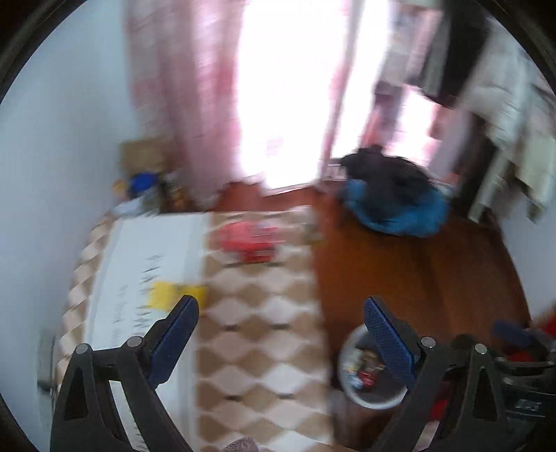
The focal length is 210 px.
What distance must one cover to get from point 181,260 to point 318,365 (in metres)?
0.31

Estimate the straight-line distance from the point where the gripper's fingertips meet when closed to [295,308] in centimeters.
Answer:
23.4

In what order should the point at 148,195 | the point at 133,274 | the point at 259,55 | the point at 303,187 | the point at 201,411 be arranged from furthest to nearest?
the point at 303,187
the point at 148,195
the point at 259,55
the point at 133,274
the point at 201,411

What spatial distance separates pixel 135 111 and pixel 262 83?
645 millimetres

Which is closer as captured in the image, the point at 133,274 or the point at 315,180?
the point at 133,274

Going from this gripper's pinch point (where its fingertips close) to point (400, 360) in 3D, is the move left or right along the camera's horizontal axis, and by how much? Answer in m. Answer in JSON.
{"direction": "right", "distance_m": 0.049}

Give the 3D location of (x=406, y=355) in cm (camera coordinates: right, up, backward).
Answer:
(4.8, -4.6, -6.1)

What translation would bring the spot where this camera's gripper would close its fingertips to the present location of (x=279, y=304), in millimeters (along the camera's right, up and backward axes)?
(0, -81, -219)

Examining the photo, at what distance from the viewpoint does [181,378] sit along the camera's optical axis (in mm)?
256

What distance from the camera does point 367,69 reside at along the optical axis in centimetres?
63.7

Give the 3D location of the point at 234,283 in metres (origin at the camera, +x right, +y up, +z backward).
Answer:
(-0.080, -0.084, -0.367)

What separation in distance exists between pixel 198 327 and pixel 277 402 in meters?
0.18

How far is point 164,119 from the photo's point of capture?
0.68 metres

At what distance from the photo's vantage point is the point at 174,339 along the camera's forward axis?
0.08 metres

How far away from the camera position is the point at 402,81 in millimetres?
511

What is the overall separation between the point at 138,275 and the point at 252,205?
78.0cm

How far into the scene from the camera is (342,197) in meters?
1.08

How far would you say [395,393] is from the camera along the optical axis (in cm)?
39.1

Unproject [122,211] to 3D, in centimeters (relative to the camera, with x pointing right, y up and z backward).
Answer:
(-82.3, 12.7, -89.3)

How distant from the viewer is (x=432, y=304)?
2.574 ft

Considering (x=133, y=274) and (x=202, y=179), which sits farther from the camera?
(x=202, y=179)

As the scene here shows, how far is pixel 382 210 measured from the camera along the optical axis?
2.783 feet

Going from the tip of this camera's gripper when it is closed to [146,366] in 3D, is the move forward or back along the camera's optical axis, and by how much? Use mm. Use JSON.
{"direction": "back", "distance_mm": 73}

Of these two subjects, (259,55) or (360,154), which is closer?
(259,55)

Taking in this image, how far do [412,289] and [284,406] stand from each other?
2.778 ft

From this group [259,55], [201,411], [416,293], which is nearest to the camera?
[201,411]

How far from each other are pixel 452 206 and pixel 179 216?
1223mm
